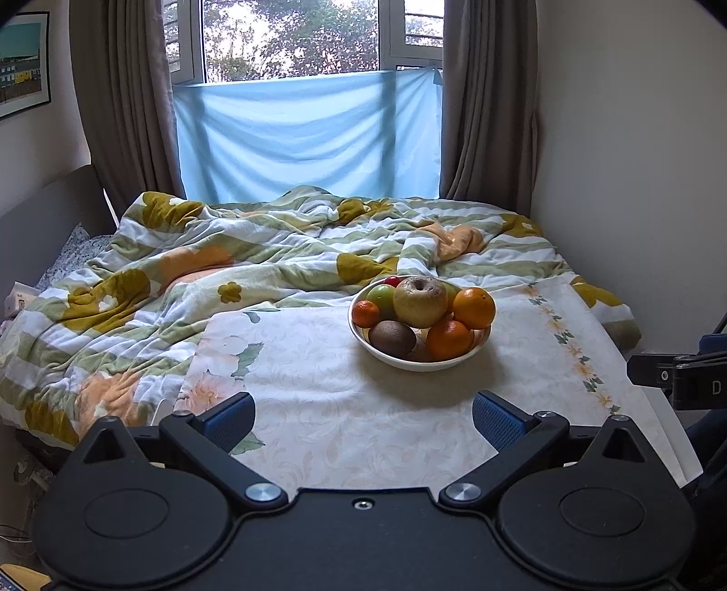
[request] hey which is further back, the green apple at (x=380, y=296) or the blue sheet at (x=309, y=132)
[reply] blue sheet
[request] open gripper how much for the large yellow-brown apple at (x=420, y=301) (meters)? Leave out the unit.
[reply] 0.071
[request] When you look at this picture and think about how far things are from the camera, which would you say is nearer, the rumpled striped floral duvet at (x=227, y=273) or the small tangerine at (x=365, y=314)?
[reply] small tangerine
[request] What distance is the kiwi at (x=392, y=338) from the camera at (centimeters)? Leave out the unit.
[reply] 40.8
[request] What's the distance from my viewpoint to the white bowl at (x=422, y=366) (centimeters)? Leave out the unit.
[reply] 38.1
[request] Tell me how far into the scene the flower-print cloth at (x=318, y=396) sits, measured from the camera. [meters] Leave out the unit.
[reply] 0.391
